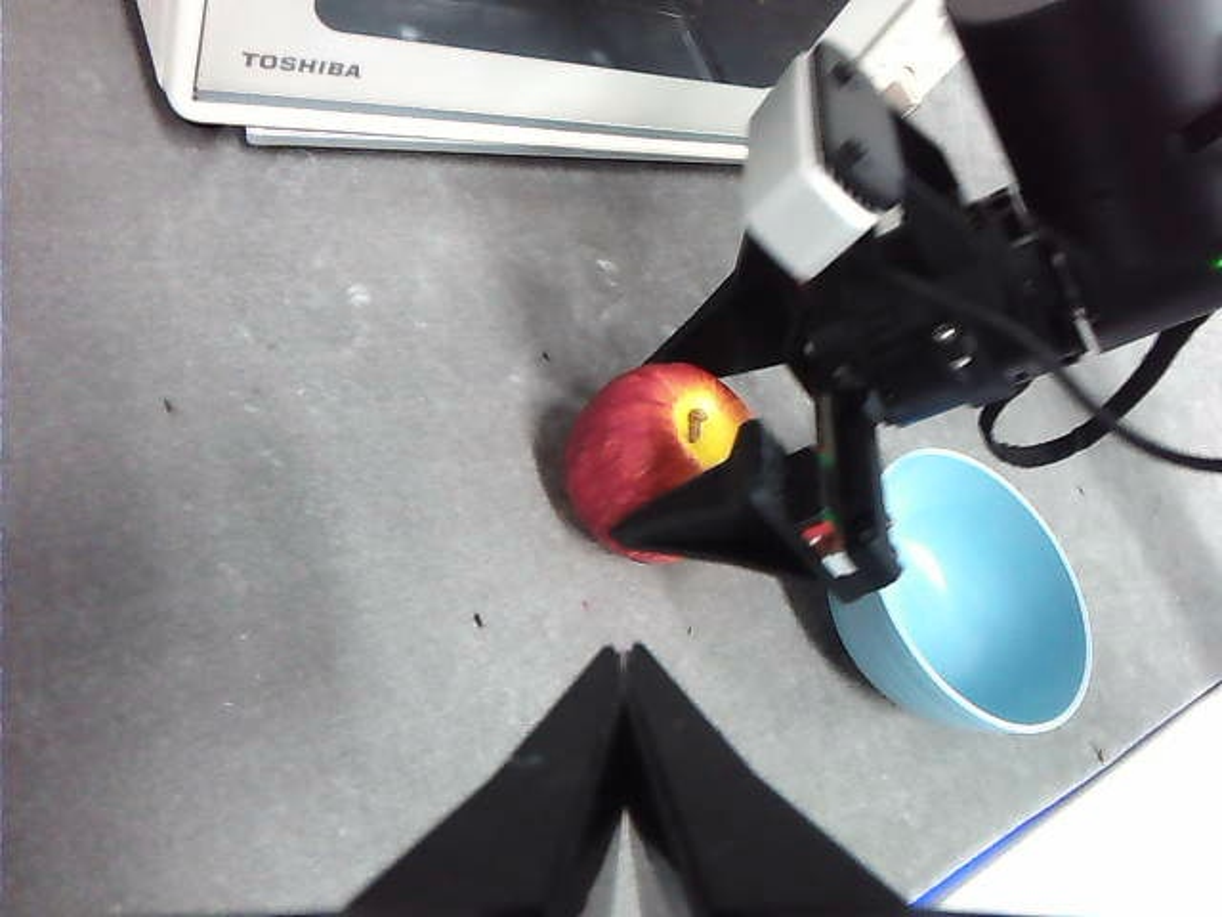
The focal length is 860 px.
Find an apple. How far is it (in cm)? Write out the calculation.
Position in the image: (663, 421)
Endpoints: (601, 541), (690, 366)
Span in pixels = √((690 − 601)² + (541 − 366)²) = 196 px
Actual span ≈ 7.4 cm
Depth = focal length × actual span ÷ span in pixels = 860 × 7.4 ÷ 196 = 32.5 cm
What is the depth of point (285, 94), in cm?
32.3
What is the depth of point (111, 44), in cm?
34.6
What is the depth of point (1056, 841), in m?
0.392
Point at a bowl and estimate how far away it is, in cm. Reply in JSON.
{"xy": [978, 639], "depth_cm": 40.4}
